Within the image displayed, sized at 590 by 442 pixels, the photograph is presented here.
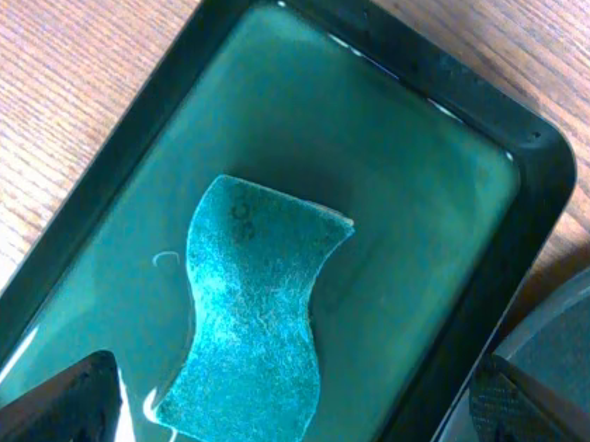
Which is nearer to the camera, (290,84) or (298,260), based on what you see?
(298,260)

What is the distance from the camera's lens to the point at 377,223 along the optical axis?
236mm

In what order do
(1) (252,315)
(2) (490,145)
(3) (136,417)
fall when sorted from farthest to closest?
(2) (490,145) → (3) (136,417) → (1) (252,315)

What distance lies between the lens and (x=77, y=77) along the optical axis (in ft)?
0.737

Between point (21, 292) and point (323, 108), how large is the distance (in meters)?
0.164

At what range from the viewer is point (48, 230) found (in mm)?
187

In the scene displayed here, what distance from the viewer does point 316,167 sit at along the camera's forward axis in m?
0.234

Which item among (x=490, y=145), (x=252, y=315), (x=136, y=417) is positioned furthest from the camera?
(x=490, y=145)

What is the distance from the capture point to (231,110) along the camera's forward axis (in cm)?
23.0

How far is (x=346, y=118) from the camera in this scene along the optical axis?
236mm

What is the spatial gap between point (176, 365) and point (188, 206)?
0.077m

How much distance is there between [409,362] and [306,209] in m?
0.100

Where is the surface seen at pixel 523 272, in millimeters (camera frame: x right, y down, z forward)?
(103, 23, 205)

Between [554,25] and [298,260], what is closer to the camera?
[298,260]

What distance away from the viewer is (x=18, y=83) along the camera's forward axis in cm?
22.2

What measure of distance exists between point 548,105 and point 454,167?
0.227 ft

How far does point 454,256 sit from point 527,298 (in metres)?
0.049

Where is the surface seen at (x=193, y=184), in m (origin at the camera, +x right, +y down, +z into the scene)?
(-0.050, -0.018, 0.227)

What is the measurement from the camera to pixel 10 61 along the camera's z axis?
0.727ft

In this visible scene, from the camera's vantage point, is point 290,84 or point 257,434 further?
point 290,84

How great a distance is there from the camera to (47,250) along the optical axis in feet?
0.638

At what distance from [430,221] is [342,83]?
0.280ft

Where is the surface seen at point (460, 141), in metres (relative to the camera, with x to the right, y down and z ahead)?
(0.088, -0.043, 0.241)
